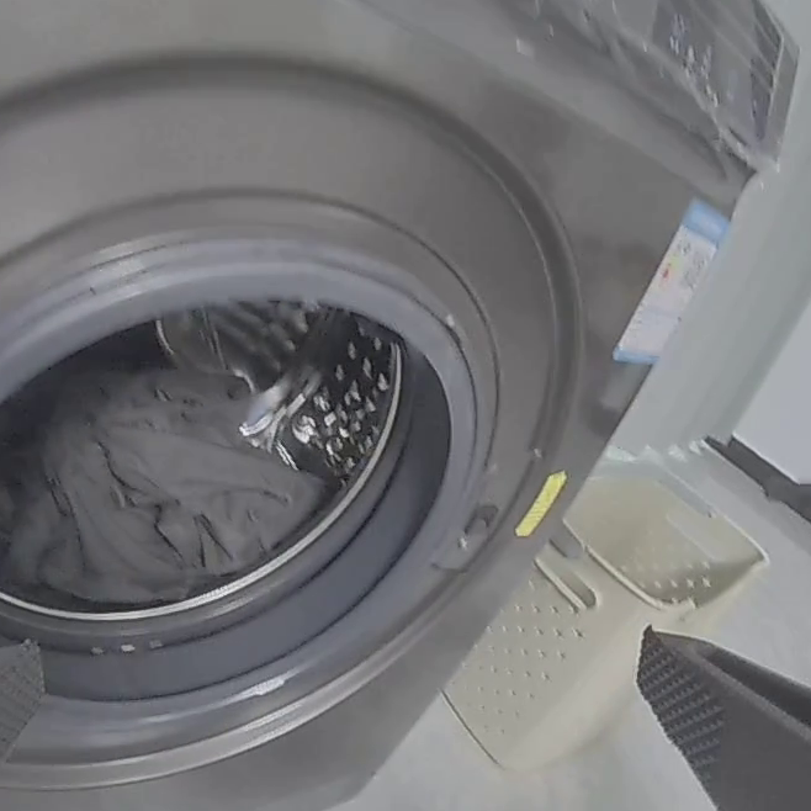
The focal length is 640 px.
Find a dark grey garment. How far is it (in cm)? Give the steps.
Location: (142, 498)
Edge pixels: (144, 369), (160, 604)
Apparent size = sqrt((160 - 144)^2 + (604 - 369)^2) = 236 px
Real size: about 17.8 cm
Depth = focal length * real size / apparent size = 640 * 17.8 / 236 = 48.3 cm
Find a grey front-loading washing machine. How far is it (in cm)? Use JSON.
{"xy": [167, 130], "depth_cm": 19.8}
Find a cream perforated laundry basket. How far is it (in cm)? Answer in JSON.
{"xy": [544, 682], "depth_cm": 68.6}
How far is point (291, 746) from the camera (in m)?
0.459
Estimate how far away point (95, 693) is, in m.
0.349
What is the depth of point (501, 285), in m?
0.308
